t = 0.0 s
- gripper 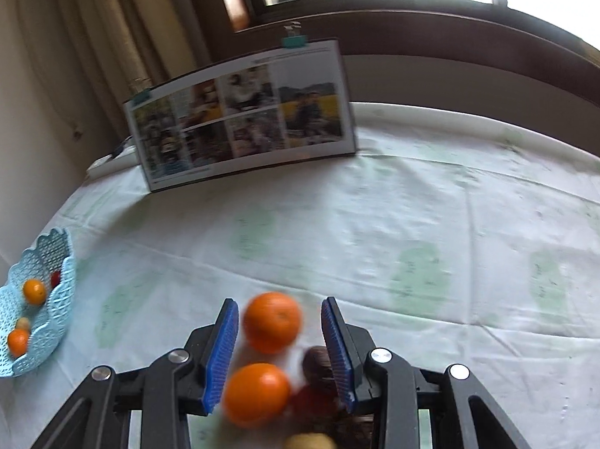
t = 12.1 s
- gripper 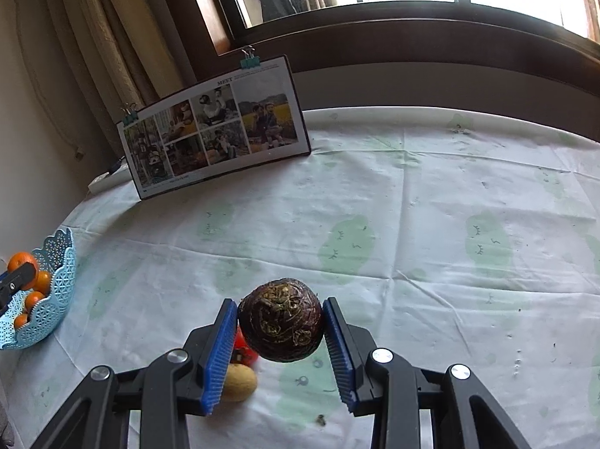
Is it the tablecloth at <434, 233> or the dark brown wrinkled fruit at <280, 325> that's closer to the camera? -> The dark brown wrinkled fruit
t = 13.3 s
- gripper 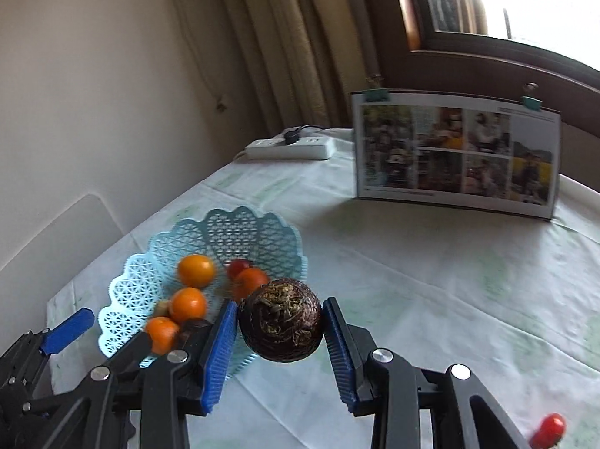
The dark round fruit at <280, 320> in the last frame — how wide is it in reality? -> 3.8 centimetres
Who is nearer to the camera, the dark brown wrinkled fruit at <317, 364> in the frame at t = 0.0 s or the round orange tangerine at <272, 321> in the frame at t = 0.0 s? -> The dark brown wrinkled fruit
